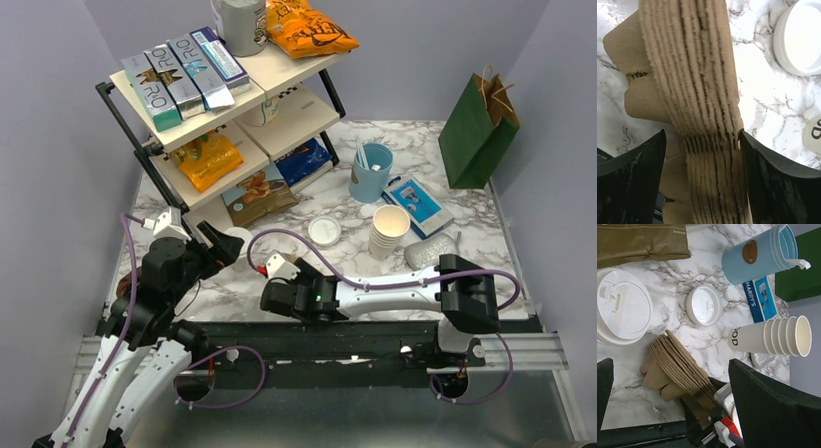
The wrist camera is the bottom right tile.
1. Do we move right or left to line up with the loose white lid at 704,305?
right
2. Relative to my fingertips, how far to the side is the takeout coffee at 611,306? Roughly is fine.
left: 6cm
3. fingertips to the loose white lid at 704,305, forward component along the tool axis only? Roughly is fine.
approximately 27cm
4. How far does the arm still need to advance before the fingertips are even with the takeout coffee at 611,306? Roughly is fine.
approximately 8cm
